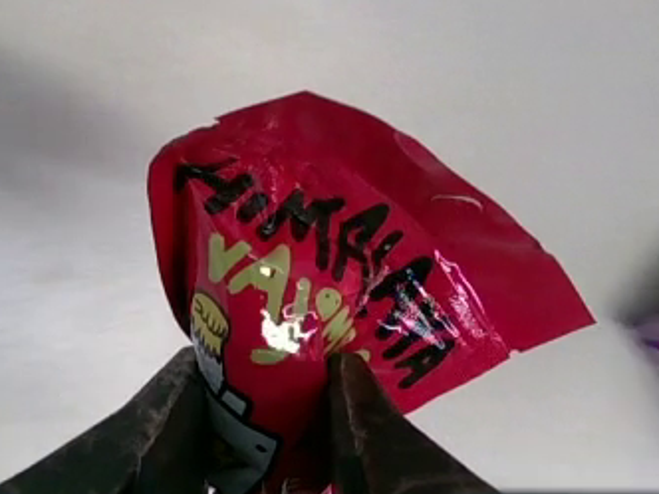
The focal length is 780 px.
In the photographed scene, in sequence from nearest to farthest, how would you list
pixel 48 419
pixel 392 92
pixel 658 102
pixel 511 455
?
pixel 48 419 < pixel 392 92 < pixel 658 102 < pixel 511 455

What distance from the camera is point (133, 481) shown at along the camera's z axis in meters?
0.082

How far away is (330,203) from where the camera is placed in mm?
123

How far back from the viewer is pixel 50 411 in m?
0.219

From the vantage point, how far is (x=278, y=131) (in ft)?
0.414

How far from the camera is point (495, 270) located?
13.6 cm

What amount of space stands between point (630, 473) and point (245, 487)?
31.6 centimetres

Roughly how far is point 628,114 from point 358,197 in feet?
0.709

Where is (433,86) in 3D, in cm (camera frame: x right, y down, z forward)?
(3.3, -5.2, 25.5)

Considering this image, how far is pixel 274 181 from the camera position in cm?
12.1

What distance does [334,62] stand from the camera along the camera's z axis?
234mm

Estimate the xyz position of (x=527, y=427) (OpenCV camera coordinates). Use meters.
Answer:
(0.085, 0.077, 0.334)

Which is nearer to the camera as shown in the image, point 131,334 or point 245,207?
point 245,207

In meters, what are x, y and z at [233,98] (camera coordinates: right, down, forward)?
(-0.027, -0.042, 0.221)

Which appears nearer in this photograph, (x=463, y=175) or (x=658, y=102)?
(x=463, y=175)

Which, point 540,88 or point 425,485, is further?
point 540,88

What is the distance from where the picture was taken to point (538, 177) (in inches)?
11.48

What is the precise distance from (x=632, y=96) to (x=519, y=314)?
19.8 cm

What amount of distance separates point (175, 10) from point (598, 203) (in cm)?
18.8

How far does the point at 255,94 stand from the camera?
22.4cm

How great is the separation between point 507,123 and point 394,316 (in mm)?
166

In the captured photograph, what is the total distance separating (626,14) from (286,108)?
0.206 meters

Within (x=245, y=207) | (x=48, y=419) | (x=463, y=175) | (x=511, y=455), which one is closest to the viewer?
(x=245, y=207)
